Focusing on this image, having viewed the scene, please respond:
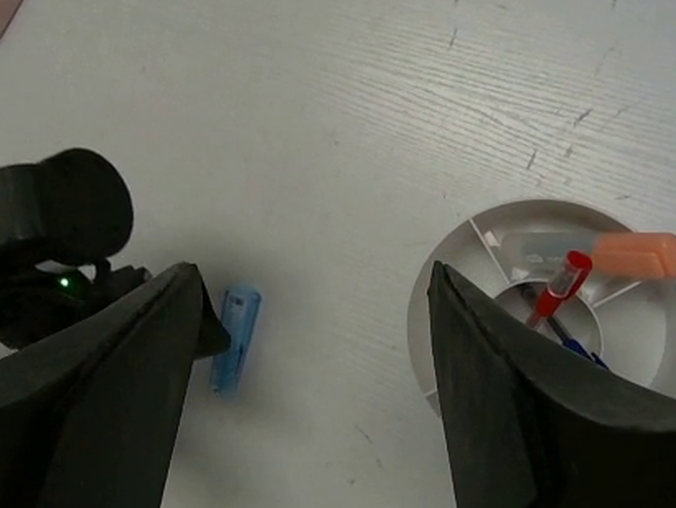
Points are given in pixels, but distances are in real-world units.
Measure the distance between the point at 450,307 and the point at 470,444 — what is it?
0.087ft

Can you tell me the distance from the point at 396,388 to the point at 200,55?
12.11 inches

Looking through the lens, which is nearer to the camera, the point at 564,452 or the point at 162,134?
the point at 564,452

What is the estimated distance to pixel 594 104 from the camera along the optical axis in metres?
0.424

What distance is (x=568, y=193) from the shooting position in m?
0.431

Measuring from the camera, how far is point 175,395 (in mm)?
131

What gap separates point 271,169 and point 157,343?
39.3 centimetres

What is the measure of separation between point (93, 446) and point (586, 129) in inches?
16.01

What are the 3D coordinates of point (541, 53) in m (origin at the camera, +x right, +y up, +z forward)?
(0.140, 0.138, 0.435)

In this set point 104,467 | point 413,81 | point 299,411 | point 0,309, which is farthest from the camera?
point 299,411

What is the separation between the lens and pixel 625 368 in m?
0.400

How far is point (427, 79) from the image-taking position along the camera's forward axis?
18.15 inches

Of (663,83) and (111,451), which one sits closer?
(111,451)

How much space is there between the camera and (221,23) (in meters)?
0.517

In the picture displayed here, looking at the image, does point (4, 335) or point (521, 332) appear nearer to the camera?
point (521, 332)

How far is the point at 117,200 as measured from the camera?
1.065 feet

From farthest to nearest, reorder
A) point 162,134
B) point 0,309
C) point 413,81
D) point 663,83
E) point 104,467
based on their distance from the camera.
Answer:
point 162,134 > point 413,81 > point 663,83 > point 0,309 > point 104,467

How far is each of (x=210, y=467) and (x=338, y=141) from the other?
276mm

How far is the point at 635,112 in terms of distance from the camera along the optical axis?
1.365 ft

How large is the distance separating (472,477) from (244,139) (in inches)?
17.02

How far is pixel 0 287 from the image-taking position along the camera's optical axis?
336mm

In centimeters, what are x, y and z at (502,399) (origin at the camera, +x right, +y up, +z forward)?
(2.2, -1.9, 8.8)

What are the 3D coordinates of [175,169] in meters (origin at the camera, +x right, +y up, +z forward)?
(-0.134, 0.071, 0.532)
